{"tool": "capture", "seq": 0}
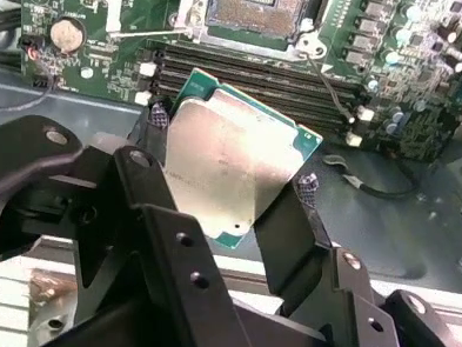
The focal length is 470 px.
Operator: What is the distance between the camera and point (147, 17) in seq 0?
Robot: 11.4 in
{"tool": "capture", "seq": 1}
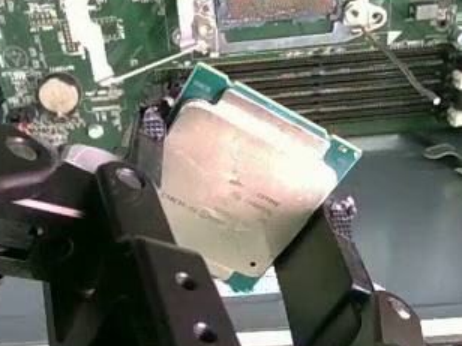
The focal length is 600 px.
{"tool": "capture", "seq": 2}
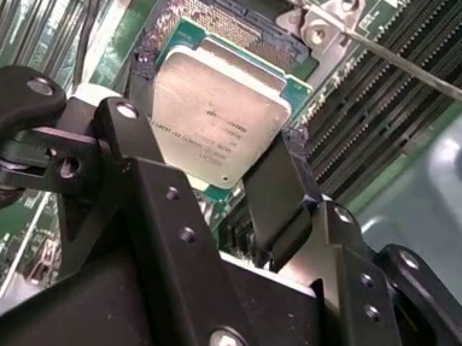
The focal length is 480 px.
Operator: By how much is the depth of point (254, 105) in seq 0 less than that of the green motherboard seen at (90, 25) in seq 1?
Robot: 5.6 in
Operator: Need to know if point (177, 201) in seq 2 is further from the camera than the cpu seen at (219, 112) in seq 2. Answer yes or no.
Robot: no
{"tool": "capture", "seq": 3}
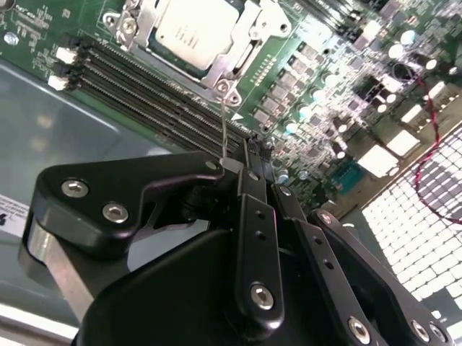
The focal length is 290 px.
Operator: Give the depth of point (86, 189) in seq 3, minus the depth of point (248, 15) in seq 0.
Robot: -8.5 in
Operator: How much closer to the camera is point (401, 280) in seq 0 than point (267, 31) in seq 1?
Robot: 2.0 in
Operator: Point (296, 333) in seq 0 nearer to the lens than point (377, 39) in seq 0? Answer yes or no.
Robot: yes
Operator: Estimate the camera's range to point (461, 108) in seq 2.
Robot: 7.2 in
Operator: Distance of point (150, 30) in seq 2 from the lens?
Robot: 5.9 in
